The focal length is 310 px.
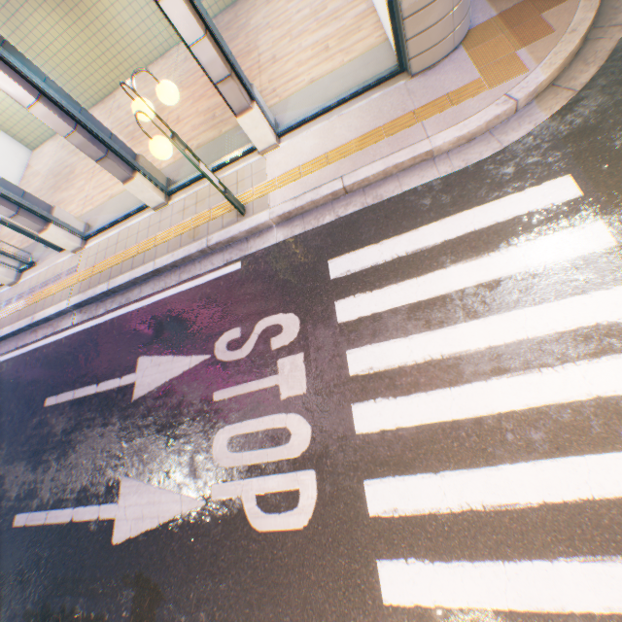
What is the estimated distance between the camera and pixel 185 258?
20.1 feet

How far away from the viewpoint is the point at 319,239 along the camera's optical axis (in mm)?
5055

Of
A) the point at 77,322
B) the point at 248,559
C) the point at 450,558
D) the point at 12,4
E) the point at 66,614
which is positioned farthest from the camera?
the point at 12,4

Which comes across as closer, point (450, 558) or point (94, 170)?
point (450, 558)

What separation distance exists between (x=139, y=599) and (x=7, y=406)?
5.91m

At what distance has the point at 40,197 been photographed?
10.9 meters

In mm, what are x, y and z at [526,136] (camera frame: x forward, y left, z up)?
(4176, -2890, 2342)

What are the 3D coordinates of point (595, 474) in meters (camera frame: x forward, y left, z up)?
(2.73, -2.50, -1.44)

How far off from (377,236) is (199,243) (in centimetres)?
345

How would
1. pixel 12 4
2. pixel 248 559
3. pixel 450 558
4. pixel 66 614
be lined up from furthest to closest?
pixel 12 4 > pixel 66 614 > pixel 248 559 > pixel 450 558

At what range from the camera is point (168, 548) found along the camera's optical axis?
4.20 meters

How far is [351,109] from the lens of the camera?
219 inches

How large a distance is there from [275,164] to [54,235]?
5803 mm

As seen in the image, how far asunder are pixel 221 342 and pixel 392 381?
2.85 metres

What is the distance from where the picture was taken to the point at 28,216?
7.03m

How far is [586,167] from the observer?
3.71 meters

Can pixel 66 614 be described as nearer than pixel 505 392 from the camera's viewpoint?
No

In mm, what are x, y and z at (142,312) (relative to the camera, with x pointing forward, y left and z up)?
(6344, 3440, -30)

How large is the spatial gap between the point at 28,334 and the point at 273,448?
7.91 metres

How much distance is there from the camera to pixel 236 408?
4.55m

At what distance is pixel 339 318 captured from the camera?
4.37m

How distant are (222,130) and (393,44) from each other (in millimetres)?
4060

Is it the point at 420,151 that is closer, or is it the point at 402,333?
the point at 402,333
